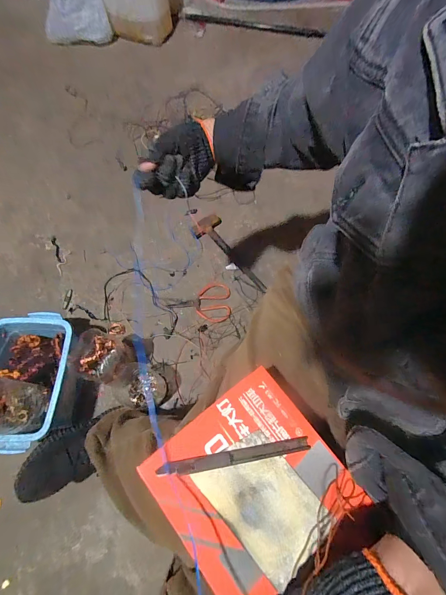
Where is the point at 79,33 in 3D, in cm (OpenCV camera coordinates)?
(-55.4, -101.6, 116.3)

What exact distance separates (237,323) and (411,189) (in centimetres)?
67.1

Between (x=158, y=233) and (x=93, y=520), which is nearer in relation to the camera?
(x=93, y=520)

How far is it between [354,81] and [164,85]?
5.285 feet

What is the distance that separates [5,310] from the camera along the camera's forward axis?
823 millimetres

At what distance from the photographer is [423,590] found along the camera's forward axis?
5.92 inches

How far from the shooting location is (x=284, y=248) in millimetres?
895

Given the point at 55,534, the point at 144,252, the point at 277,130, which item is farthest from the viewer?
the point at 144,252

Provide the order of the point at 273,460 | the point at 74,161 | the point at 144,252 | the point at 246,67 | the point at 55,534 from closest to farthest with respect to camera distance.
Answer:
the point at 273,460 < the point at 55,534 < the point at 144,252 < the point at 74,161 < the point at 246,67

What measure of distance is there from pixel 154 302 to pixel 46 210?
1.615 feet

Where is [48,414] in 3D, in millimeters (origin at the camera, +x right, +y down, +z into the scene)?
(-357, 242, 571)

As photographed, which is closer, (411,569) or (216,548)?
(411,569)

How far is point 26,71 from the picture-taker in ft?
4.93

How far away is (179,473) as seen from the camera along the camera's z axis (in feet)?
0.74

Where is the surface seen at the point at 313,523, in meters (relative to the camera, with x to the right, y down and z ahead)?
(0.078, 0.196, 0.232)

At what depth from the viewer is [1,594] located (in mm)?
579

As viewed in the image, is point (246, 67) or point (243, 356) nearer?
point (243, 356)

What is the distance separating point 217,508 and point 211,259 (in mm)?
740

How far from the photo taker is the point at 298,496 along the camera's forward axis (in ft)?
0.79

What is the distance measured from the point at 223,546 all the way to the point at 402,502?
14.0 centimetres

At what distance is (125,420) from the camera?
578 mm

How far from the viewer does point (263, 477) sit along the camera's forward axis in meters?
0.24

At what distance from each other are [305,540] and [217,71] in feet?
6.62
